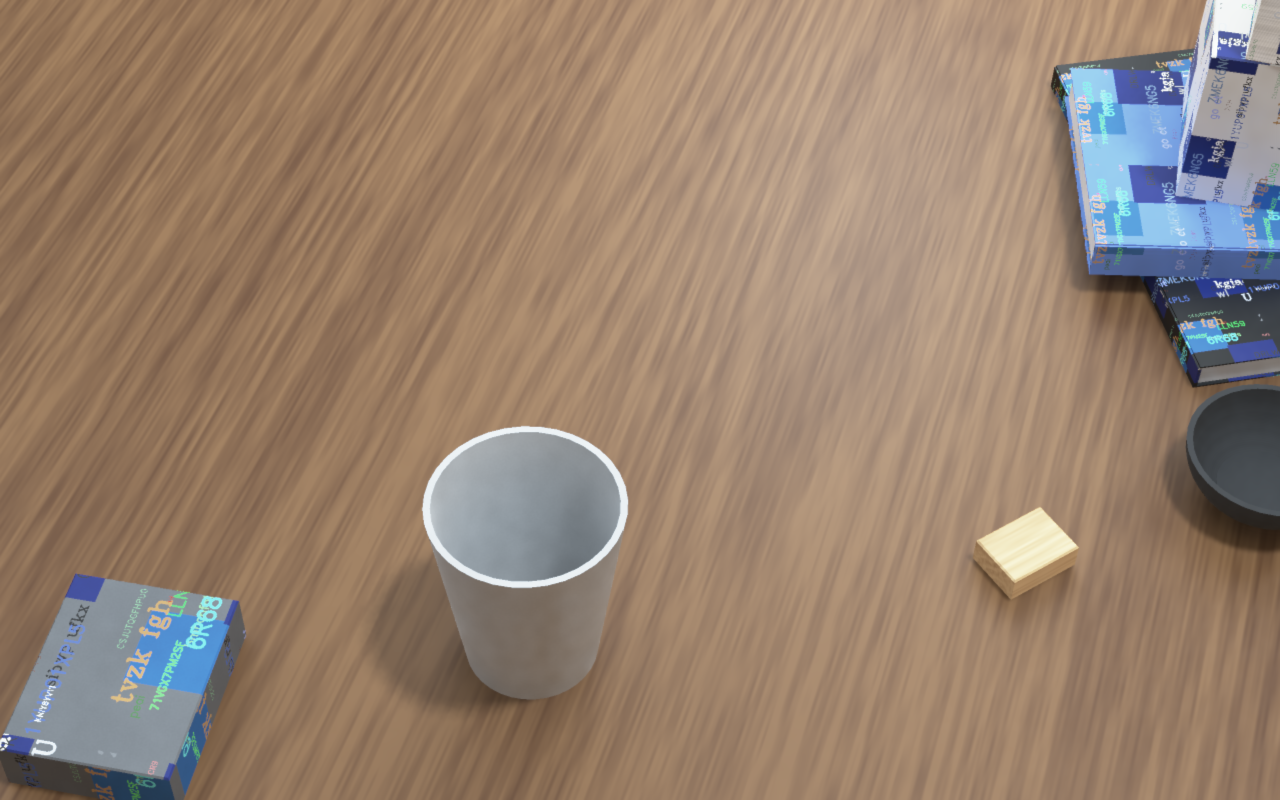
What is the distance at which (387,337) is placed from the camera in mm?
1144

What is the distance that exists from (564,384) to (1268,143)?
375 mm

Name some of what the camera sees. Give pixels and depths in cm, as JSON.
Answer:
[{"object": "cup", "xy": [527, 534], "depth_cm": 101.1}, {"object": "box", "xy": [123, 691], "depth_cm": 96.8}]

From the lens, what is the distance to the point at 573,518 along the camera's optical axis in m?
0.996

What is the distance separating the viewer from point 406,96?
1.265m

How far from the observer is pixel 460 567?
0.921m

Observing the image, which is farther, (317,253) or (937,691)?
(317,253)

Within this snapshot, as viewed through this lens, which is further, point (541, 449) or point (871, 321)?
point (871, 321)

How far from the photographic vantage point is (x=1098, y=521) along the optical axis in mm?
1069

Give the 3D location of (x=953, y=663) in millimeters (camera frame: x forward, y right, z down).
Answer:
(1015, 142, 120)

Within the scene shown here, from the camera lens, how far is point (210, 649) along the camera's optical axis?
0.983 meters

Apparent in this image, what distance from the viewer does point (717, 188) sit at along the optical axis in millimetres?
1218

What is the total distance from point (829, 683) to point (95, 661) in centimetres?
32.6

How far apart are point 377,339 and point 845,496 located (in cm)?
25.4

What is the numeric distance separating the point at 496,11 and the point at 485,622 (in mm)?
490

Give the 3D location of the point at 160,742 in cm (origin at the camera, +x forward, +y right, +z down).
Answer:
(95.1, -20.4, 14.6)

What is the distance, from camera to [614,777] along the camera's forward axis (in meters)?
0.974

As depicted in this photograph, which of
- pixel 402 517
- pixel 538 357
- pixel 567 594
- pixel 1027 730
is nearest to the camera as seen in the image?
pixel 567 594
